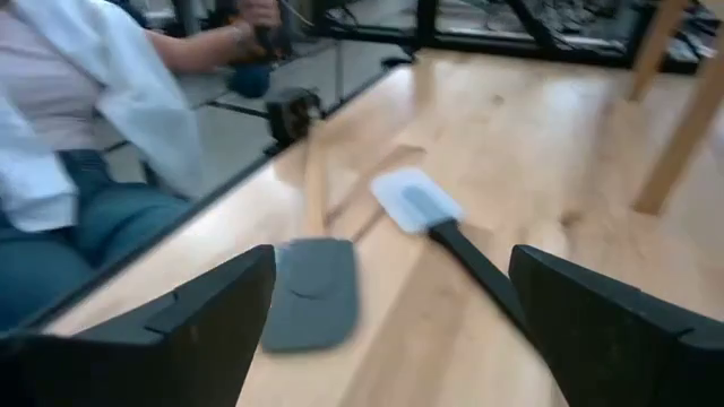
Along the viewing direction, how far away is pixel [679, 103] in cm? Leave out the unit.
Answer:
47.0
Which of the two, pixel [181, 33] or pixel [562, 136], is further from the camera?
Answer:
pixel [181, 33]
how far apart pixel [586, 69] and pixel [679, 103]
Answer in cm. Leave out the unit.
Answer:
15.3
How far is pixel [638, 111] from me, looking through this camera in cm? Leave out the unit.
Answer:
45.3
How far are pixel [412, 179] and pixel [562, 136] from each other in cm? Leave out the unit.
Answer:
19.9
